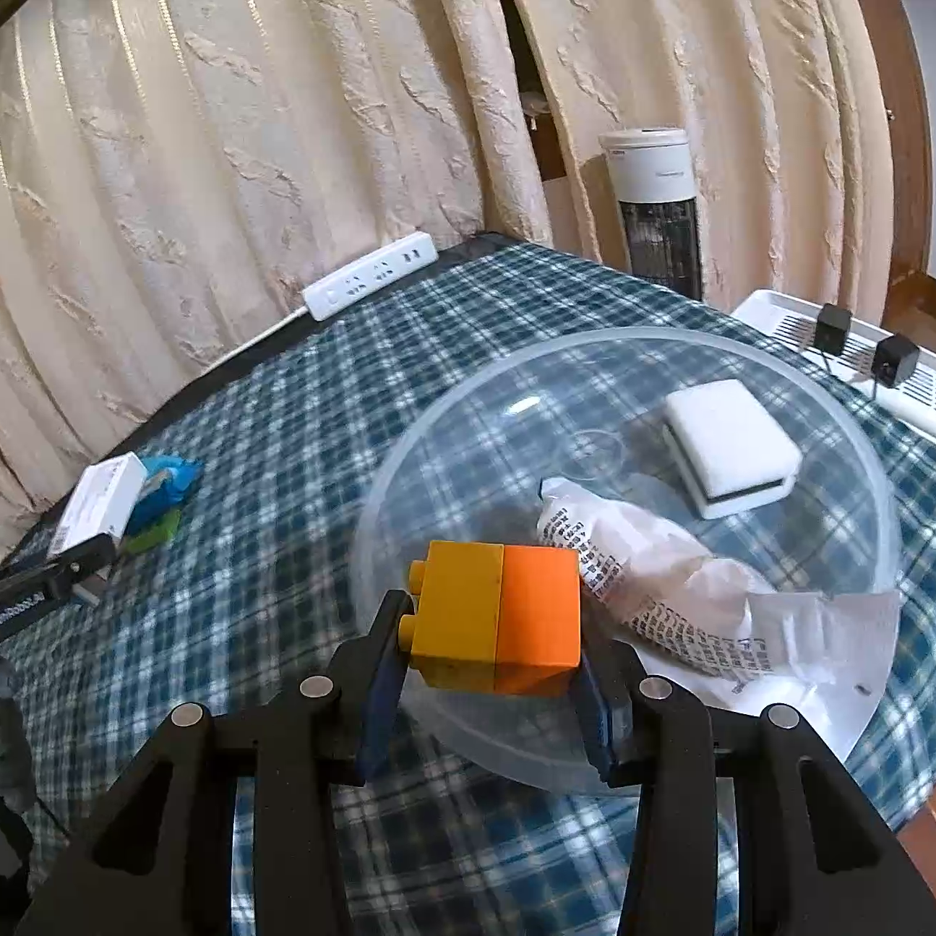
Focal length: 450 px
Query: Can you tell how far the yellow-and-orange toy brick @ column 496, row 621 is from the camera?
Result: Estimated at 9.7 centimetres.
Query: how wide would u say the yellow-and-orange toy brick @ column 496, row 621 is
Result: About 3.7 centimetres across.
